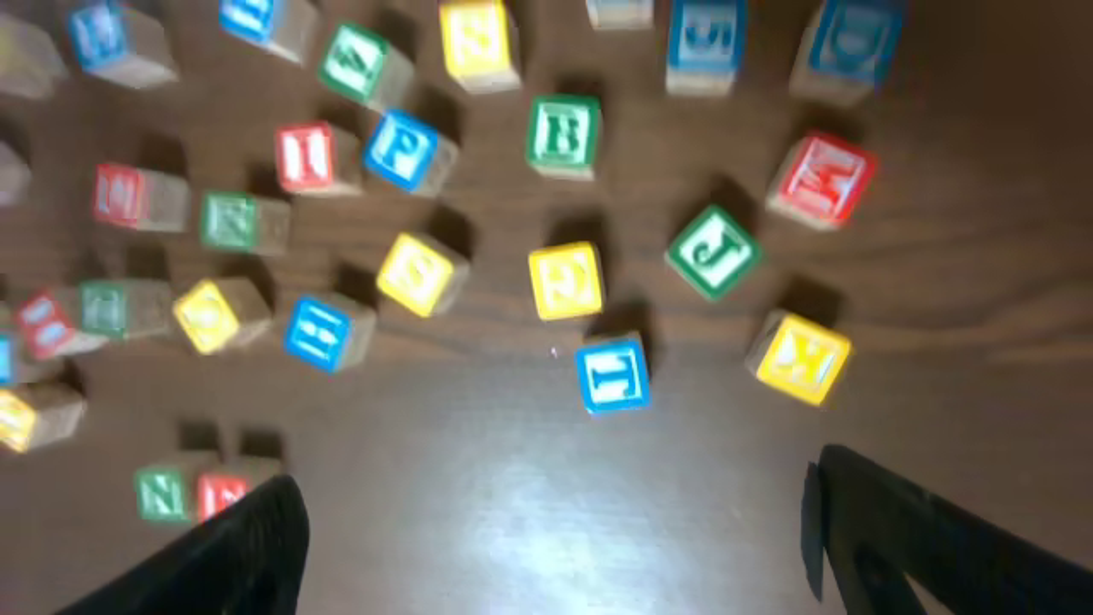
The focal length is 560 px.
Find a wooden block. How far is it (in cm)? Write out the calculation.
Location: (798, 356)
Edges: (780, 391), (814, 323)
Size in pixels = sqrt((814 - 780)^2 + (391 - 323)^2) = 76 px
True size ≈ 3.2 cm
Distance = focal length * true size / size in pixels = 560 * 3.2 / 76 = 23.6 cm
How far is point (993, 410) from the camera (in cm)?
25.3
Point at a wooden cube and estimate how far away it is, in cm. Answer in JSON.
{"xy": [222, 313], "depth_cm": 29.1}
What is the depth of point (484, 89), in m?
0.284
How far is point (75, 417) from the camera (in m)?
0.347
